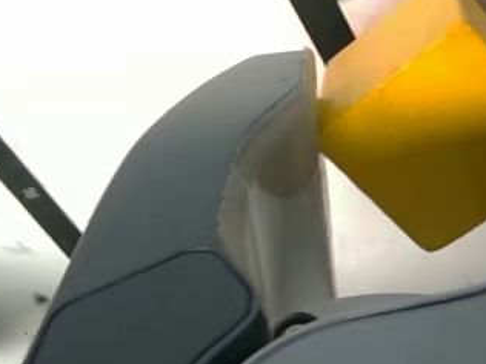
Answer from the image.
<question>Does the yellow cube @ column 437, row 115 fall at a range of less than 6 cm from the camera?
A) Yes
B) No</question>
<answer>B</answer>
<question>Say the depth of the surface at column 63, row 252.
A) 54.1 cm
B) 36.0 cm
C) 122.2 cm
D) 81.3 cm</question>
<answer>B</answer>
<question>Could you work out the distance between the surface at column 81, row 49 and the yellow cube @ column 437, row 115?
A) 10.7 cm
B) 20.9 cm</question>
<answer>B</answer>
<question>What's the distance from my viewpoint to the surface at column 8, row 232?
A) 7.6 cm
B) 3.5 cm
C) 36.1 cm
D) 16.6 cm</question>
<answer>C</answer>
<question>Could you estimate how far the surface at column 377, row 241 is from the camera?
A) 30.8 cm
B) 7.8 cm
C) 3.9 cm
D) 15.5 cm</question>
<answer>A</answer>
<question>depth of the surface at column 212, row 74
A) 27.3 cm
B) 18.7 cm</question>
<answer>A</answer>
